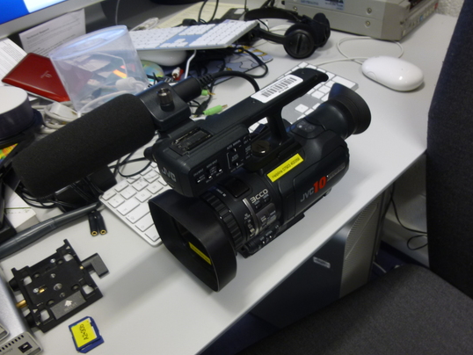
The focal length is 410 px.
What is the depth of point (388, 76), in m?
0.643
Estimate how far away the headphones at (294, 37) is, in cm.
78.6
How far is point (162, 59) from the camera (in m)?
0.788
